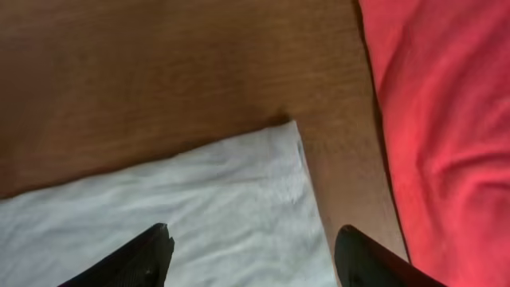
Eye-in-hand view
approach-axis distance from the fingertips to the fabric at column 229, row 192 (mm)	68
L/R of the fabric at column 229, row 192 w.r.t. gripper	left
